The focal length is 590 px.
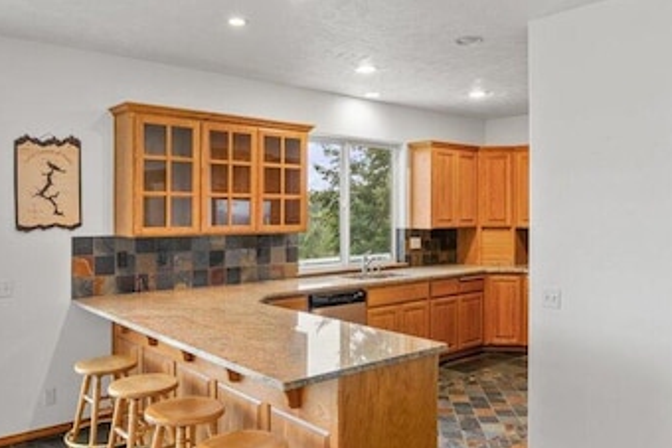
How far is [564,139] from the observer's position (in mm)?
3245

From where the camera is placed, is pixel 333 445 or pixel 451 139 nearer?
pixel 333 445

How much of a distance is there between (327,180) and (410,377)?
350 cm

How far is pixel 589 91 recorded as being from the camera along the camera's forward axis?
313 centimetres

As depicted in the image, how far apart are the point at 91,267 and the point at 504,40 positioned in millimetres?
3168

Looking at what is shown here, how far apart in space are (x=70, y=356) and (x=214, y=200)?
57.0 inches

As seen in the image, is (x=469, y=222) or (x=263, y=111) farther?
(x=469, y=222)

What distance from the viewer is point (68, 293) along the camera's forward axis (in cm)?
404

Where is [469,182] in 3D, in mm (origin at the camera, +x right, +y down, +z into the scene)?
(1480, -467, 6567)

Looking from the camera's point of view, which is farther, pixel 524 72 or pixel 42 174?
pixel 524 72

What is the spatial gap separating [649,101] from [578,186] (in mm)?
546

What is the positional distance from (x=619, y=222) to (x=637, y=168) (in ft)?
0.92

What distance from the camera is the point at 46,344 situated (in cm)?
395

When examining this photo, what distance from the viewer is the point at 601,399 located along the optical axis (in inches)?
122

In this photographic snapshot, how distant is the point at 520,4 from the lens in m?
3.14

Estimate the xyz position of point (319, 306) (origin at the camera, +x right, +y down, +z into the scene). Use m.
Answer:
(-0.13, 0.65, 4.68)

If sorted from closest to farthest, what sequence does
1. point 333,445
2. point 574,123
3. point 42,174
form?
point 333,445 < point 574,123 < point 42,174

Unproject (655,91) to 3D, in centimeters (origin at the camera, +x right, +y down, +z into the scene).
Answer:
(156, -65, 288)

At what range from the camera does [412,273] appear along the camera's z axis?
5.82 meters

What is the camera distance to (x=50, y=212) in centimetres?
394

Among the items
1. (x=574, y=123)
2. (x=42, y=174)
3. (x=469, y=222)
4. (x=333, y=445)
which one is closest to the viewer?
(x=333, y=445)

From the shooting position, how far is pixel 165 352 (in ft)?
11.6

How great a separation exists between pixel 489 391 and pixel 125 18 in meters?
3.87
